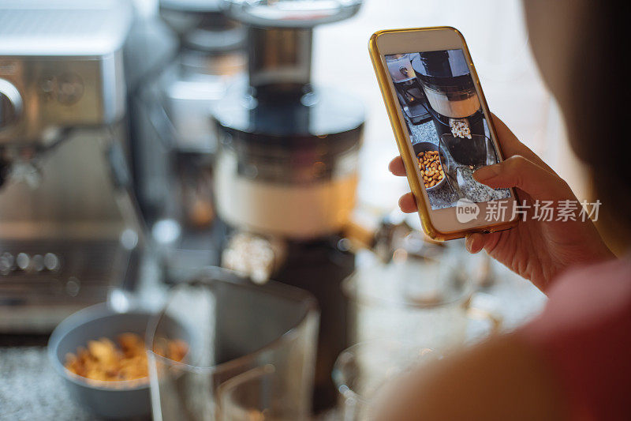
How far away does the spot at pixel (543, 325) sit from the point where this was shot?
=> 19.3 in
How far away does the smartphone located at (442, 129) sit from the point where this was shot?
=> 26.8 in
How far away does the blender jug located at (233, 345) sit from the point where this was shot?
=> 41.1 in
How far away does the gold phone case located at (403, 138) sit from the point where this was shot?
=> 26.3 in
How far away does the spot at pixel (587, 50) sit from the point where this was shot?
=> 32.7 in
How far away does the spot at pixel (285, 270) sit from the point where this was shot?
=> 39.4 in
